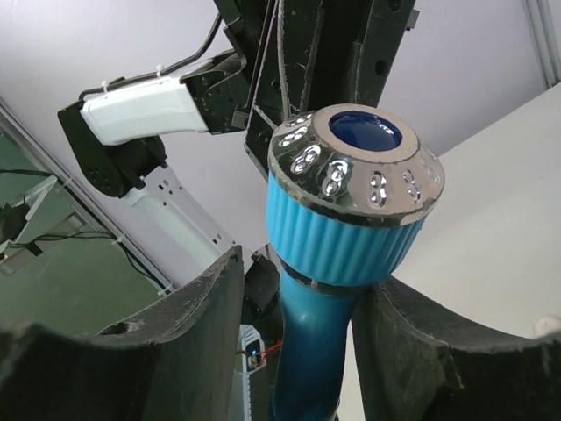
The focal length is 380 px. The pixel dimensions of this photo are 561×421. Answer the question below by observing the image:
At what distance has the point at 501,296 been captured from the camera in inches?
18.32

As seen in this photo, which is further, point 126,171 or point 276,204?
point 126,171

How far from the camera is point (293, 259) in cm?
9.1

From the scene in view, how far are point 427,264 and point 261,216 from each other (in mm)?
421

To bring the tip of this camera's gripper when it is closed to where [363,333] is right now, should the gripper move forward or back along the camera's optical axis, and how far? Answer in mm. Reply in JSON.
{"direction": "back", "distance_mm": 43}

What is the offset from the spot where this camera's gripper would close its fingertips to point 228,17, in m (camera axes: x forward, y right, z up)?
(0.130, -0.044, 0.159)

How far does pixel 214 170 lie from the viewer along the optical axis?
835 mm

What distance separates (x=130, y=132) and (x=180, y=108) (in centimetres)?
9.3

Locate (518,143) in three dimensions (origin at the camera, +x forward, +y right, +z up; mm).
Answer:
(697, 457, 129)

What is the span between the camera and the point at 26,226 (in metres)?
0.693

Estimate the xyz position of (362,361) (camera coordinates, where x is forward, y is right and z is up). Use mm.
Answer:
(107, 24, -43)

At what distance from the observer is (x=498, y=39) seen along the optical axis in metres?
0.782

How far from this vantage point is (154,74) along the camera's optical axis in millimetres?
384

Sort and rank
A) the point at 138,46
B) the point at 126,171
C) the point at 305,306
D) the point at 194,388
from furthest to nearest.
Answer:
the point at 138,46
the point at 126,171
the point at 305,306
the point at 194,388

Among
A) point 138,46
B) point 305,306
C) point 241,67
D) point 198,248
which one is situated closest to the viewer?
point 305,306

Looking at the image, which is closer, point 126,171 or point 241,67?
point 241,67

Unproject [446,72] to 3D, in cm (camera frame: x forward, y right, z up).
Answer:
(80.0, 36.2, 30.0)

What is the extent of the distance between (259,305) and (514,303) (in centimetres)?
34.1

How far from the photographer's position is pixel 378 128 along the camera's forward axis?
9.2cm

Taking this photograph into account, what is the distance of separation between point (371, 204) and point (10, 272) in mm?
972

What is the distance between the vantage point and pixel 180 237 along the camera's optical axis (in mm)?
531

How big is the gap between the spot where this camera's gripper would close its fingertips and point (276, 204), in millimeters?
63

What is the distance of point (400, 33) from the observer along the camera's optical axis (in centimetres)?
18.4

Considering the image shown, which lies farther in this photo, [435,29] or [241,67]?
[435,29]

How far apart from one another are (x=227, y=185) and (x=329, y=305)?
76.9 centimetres

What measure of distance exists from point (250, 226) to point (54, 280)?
0.934 m

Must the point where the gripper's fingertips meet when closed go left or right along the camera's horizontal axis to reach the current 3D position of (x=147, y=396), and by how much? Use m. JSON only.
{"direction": "left", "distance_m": 0.026}
